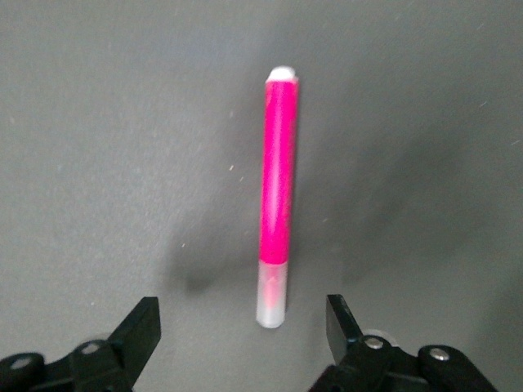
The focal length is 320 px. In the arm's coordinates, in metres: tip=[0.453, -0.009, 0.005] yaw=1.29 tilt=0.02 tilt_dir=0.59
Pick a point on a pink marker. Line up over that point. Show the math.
Pink marker: pixel (282, 82)
Where the gripper would land: (245, 309)
Error right in the picture ≈ 0.021 m
Error up in the picture ≈ 0.118 m
Picture right, in the arm's axes = (cos(yaw), sin(yaw)) = (cos(1.29), sin(1.29)) = (0.277, 0.961)
Picture up, in the arm's axes = (-sin(yaw), cos(yaw)) = (-0.961, 0.277)
Move = error right × picture right + error up × picture up = 0.021 × (0.277, 0.961) + 0.118 × (-0.961, 0.277) = (-0.108, 0.053) m
New position = tip + move = (0.453, -0.009) + (-0.108, 0.053) = (0.345, 0.044) m
Length of the move = √((-0.108)² + 0.053²) = 0.120 m
Lined up to begin with (within 0.02 m)? 0.120 ≥ 0.02, so no
